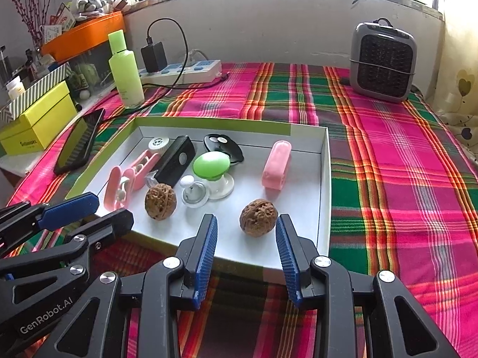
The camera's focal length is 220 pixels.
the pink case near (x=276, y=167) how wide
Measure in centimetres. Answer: 2.0cm wide.
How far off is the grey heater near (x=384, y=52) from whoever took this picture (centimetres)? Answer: Looks like 25.9cm.
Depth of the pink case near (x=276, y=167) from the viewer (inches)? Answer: It's about 7.5in away.
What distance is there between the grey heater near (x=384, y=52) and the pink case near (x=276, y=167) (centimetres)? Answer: roughly 27.7cm
